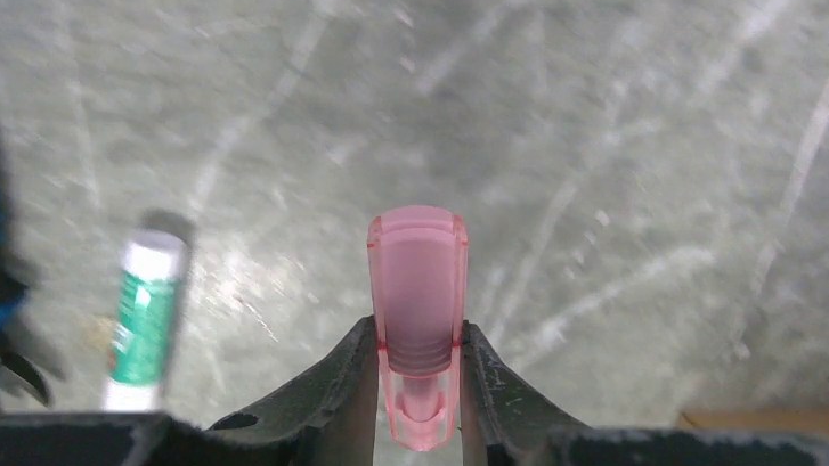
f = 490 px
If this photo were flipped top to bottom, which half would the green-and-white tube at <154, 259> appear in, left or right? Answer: Left.
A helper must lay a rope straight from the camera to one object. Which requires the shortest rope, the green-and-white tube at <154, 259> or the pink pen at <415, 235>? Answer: The pink pen.
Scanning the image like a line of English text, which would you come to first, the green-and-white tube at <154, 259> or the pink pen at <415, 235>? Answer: The green-and-white tube.
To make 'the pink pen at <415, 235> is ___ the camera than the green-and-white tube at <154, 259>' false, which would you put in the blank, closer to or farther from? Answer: Farther from.
